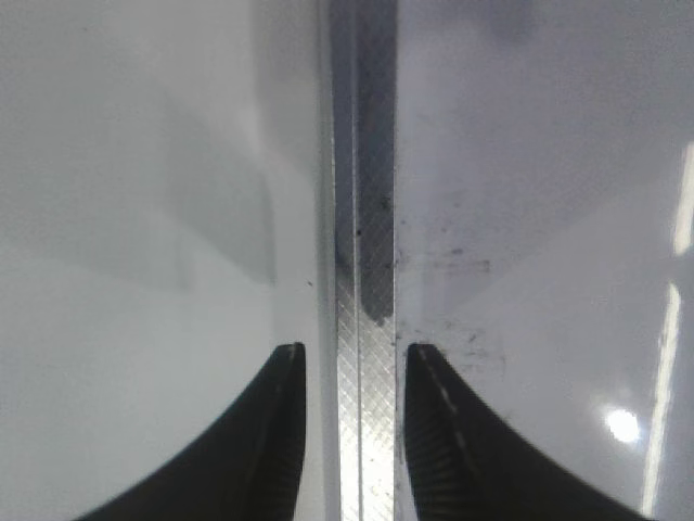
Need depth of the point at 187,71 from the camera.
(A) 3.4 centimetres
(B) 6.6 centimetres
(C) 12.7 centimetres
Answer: (C) 12.7 centimetres
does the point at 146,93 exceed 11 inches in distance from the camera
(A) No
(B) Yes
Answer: (A) No
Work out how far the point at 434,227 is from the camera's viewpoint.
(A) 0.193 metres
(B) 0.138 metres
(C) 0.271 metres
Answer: (B) 0.138 metres
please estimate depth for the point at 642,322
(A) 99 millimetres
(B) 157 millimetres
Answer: (B) 157 millimetres
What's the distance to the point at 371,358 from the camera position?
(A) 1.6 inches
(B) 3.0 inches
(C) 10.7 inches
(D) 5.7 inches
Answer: (D) 5.7 inches
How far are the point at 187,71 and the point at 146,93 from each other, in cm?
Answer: 1.1 centimetres
